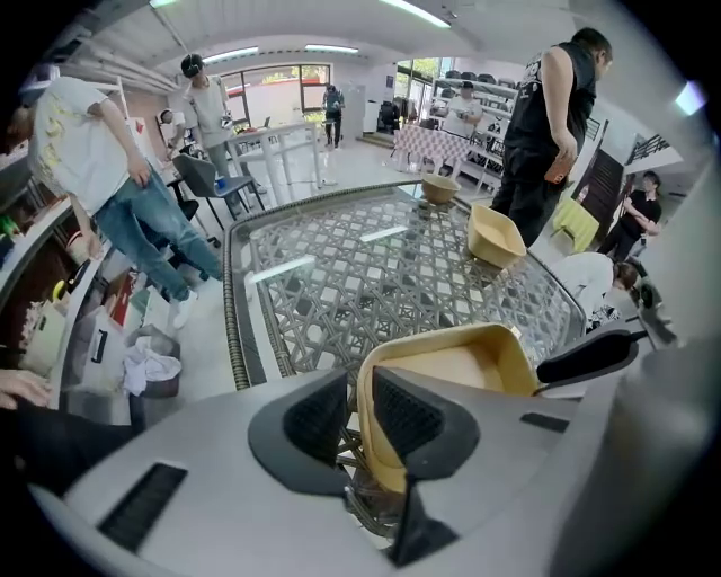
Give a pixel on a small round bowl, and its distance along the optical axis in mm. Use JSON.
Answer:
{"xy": [439, 188], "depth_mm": 378}

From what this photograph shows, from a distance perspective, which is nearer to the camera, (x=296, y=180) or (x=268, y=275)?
(x=268, y=275)

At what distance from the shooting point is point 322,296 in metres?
0.238

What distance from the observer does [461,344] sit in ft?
0.485

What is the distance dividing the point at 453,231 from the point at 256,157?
1.744m

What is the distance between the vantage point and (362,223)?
13.73 inches

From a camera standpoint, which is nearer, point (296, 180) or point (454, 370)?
point (454, 370)

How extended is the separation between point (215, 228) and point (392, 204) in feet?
6.238

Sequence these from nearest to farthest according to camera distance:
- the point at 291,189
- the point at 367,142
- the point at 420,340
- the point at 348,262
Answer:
the point at 420,340 → the point at 348,262 → the point at 291,189 → the point at 367,142

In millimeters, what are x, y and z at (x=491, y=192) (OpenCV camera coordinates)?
(2371, -1652, 2305)

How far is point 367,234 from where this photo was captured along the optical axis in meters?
0.328

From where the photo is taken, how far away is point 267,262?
273mm

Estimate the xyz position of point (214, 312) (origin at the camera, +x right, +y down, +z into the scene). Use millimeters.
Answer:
(-923, 177, 900)

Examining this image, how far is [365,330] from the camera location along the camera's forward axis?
0.211 meters

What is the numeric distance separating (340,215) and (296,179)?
2.426 meters

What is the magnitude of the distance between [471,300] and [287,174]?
8.204ft

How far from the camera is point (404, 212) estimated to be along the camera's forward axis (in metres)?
0.389

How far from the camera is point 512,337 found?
0.133 metres
